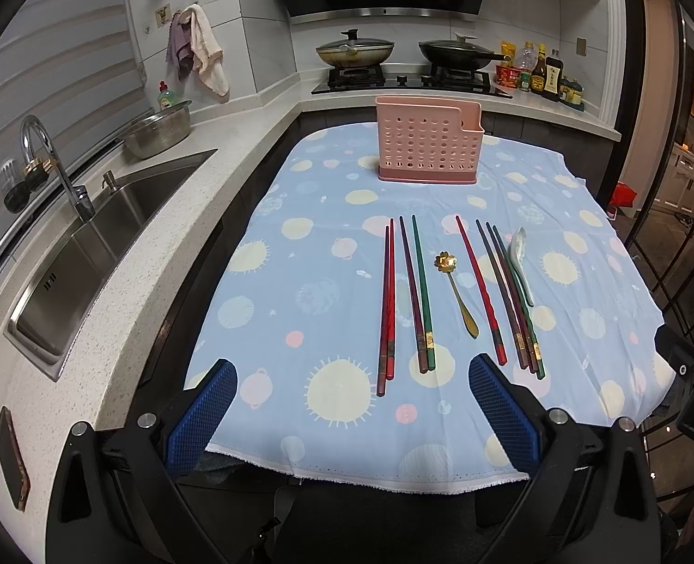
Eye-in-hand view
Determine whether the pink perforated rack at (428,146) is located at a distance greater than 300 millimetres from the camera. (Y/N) Y
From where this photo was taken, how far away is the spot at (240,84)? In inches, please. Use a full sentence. The spot at (240,84) appears at a camera distance of 29.6 inches.
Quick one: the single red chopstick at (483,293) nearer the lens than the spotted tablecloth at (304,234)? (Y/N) Y
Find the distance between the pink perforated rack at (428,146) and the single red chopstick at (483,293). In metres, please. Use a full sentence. From the pink perforated rack at (428,146) to the single red chopstick at (483,293) it is 0.271 metres.
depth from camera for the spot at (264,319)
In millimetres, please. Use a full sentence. Along the camera's viewing axis, the spot at (264,319) is 316 millimetres out.
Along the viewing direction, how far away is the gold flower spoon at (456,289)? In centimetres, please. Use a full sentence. Looking through the camera, the gold flower spoon at (456,289) is about 31.6 centimetres away.
